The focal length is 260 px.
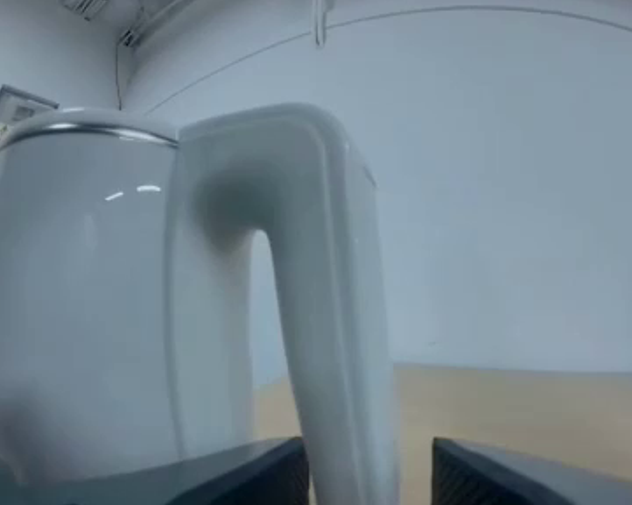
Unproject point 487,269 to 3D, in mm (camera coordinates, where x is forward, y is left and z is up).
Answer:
(632, -462, -30)

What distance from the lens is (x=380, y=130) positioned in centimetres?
84.1

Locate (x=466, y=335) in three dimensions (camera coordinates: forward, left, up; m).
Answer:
(0.626, -0.410, -0.219)

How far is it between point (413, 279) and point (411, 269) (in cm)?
3.1

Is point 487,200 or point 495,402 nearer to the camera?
point 495,402

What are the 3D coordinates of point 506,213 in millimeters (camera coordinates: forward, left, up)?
(631, -517, 132)

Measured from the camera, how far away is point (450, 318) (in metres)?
0.655

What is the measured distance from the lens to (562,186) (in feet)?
1.858

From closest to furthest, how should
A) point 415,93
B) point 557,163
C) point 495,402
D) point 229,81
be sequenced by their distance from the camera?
point 495,402
point 557,163
point 415,93
point 229,81

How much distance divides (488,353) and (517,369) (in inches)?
3.76

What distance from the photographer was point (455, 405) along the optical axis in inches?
16.43

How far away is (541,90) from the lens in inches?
24.63

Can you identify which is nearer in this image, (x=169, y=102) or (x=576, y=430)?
(x=576, y=430)

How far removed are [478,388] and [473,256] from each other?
1.173 ft

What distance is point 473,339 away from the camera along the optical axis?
0.616 meters

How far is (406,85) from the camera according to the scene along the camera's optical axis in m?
0.828

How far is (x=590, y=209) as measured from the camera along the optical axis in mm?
519

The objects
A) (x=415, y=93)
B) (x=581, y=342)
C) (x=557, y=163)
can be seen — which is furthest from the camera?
(x=415, y=93)

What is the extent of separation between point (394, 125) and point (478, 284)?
22.31 inches

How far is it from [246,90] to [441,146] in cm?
89.2

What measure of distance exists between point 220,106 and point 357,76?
0.657m

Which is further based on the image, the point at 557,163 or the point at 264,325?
the point at 264,325

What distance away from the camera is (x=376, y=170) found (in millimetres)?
824
